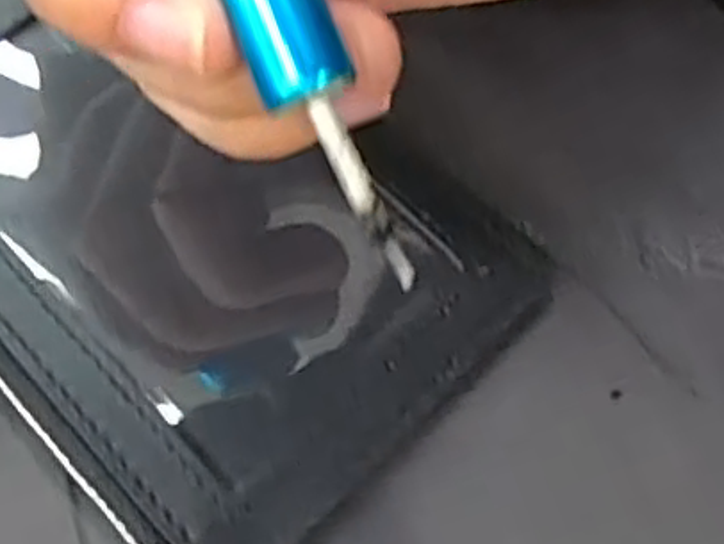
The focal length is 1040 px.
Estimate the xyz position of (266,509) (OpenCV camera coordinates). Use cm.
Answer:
(-1.3, 3.2, 14.5)

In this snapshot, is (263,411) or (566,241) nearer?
(263,411)

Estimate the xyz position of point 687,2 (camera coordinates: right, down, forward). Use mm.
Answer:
(57, -48, 188)

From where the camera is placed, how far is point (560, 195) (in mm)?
174

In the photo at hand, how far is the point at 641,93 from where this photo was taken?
183 mm

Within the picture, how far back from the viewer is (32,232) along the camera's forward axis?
15.3cm

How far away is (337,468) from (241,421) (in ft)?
0.049

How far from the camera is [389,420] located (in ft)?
0.498

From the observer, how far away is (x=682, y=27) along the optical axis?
187 mm

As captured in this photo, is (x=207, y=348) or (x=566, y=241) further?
(x=566, y=241)

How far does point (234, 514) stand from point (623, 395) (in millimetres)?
60

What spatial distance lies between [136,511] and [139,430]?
0.011 meters

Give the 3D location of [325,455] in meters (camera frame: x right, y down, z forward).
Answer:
(-0.005, 0.026, 0.148)

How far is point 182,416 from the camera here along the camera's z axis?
0.145 meters

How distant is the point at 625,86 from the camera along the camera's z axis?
0.599 feet

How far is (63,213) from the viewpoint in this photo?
0.506 feet

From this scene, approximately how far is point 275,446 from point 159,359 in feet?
0.067

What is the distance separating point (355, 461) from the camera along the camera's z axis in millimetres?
150
